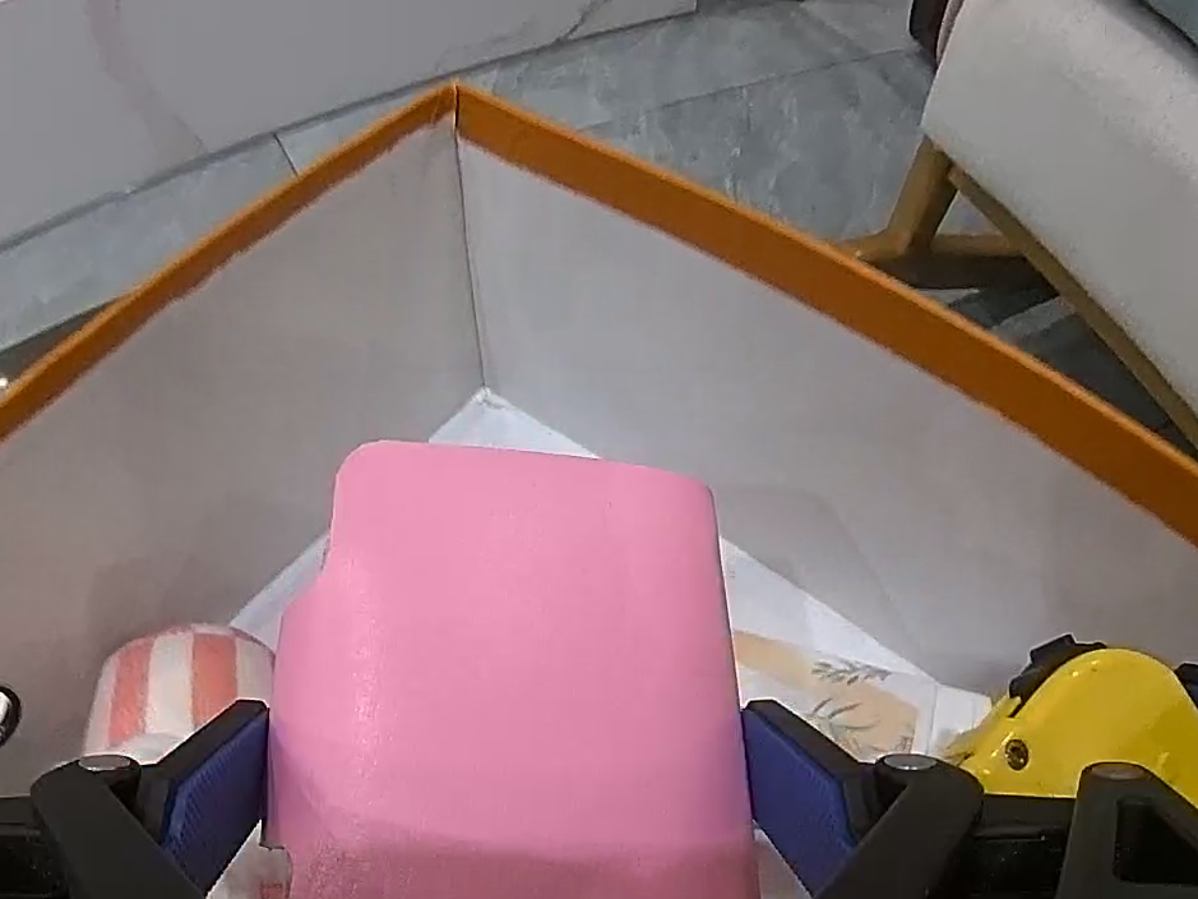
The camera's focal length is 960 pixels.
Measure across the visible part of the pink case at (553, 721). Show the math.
Real size ≈ 7.1 cm
Opposite edges: (272, 728), (738, 718)
Apparent size = √((738 - 272)² + (728 - 718)²) = 466 px
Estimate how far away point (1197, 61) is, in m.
0.417
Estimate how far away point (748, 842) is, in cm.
13.0
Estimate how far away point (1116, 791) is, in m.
0.082
